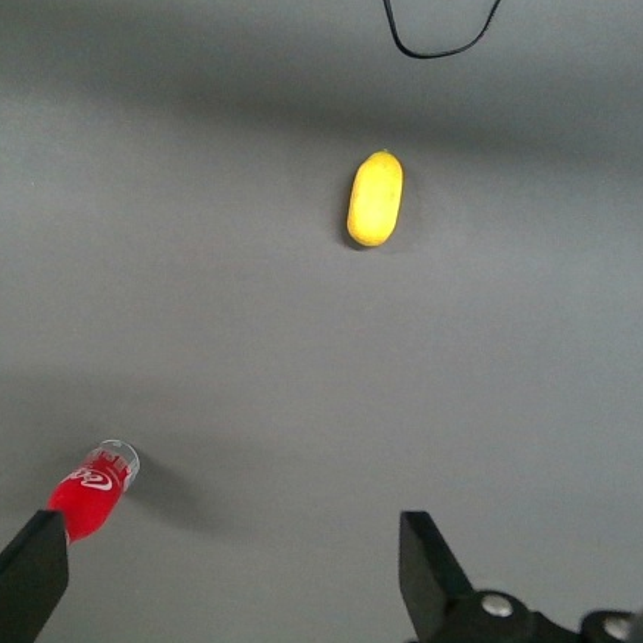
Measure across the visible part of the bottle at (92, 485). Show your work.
Physical span ≈ 4.6 cm
Edge pixels: (76, 470), (114, 507)
Apparent span = sqrt((114 - 76)^2 + (507 - 470)^2) = 53 px
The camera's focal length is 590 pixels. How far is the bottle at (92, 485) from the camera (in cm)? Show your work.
Distance from the camera = focal length * physical span / apparent span = 590 * 4.6 / 53 = 51.2 cm
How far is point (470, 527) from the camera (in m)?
0.61
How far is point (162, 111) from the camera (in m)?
0.55
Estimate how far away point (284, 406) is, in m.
0.59
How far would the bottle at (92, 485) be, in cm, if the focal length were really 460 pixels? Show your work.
Distance from the camera = focal length * physical span / apparent span = 460 * 4.6 / 53 = 39.9 cm
